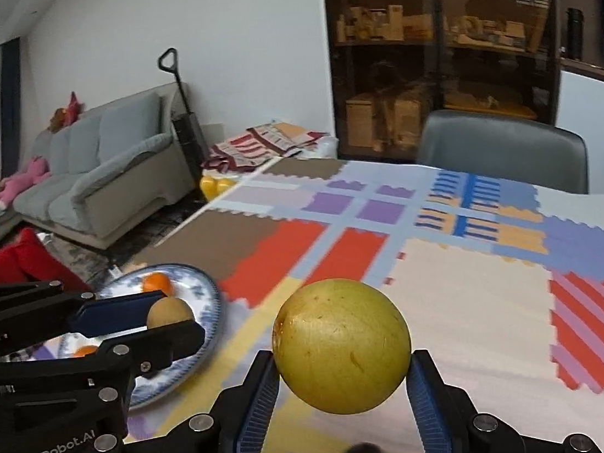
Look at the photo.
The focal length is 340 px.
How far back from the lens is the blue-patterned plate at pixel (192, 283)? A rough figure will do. roughly 37 centimeters
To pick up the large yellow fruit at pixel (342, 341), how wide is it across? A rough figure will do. roughly 4 centimeters
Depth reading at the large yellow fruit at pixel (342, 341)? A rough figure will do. roughly 10 centimeters
